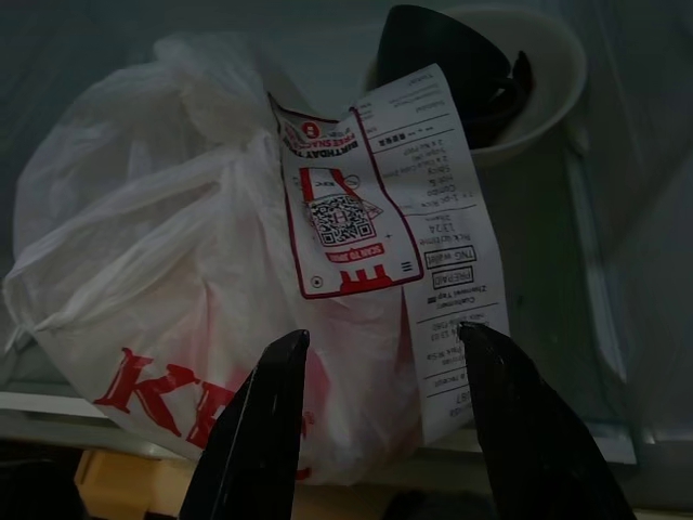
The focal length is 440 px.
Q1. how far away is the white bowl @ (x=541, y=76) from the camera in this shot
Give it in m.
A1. 0.316 m

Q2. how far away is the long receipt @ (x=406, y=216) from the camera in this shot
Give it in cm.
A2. 20.6 cm

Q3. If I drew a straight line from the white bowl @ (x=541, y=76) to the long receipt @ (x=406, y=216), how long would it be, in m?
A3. 0.195 m

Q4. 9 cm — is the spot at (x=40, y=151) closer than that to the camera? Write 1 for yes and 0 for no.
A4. 0

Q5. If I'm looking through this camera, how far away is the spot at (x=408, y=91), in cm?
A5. 22.4 cm

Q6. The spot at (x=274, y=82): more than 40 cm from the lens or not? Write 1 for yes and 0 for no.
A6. 0

